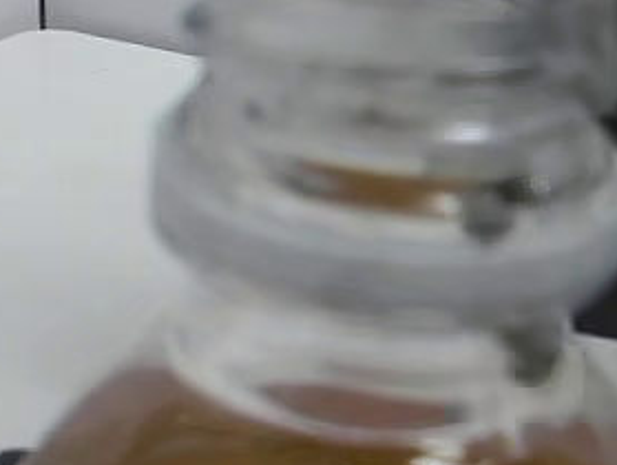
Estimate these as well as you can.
The direct distance between the surface at (47, 377) and the surface at (16, 326) works out to 2.9 centimetres.
The surface at (38, 342) lies at roughly 32.3 centimetres from the camera.
The surface at (16, 326) lies at roughly 32.9 centimetres from the camera.
Out of the surface at (3, 36) and the surface at (76, 211), closest to the camera is the surface at (76, 211).
